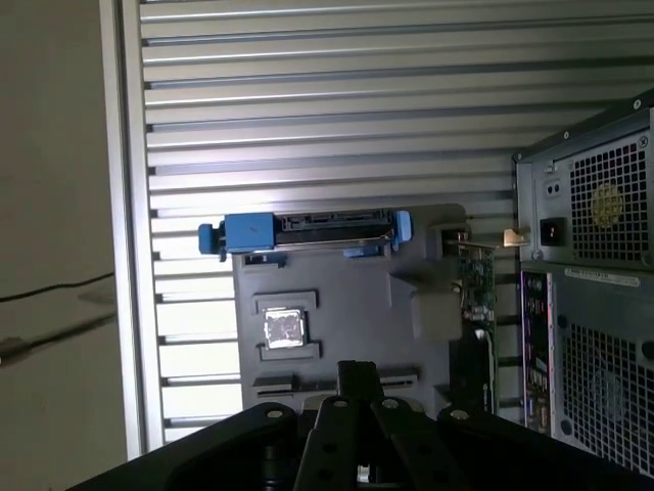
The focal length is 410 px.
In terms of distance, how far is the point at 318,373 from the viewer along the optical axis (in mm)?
372

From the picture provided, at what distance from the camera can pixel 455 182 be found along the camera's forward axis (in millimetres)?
377

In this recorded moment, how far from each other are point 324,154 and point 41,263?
3.838ft

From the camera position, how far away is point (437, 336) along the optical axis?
235mm

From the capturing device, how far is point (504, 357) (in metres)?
0.381

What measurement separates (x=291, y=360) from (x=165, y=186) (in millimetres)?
199

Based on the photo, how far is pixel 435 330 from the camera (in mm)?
235

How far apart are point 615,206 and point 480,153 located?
5.29 inches

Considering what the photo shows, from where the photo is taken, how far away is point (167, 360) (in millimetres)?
379

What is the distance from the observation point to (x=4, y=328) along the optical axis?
1188mm

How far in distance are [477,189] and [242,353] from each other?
266 mm

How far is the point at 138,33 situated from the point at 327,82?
7.14 inches

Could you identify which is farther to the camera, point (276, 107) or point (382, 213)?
point (276, 107)

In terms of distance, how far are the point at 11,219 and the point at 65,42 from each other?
53.9 cm

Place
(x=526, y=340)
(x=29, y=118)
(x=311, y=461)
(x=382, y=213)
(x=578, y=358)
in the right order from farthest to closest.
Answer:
1. (x=29, y=118)
2. (x=526, y=340)
3. (x=578, y=358)
4. (x=382, y=213)
5. (x=311, y=461)

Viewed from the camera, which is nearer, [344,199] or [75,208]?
[344,199]

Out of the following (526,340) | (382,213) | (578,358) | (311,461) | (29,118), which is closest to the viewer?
(311,461)

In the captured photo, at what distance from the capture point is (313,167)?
1.232 feet

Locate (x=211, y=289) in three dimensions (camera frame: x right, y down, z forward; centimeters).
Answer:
(-10.9, 3.8, 37.7)

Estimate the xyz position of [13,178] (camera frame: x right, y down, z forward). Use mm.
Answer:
(-921, -209, 1171)

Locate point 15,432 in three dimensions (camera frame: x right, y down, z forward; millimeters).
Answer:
(-940, 549, 1205)

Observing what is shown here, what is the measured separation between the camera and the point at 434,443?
9.0cm

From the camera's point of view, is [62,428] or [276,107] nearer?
[276,107]
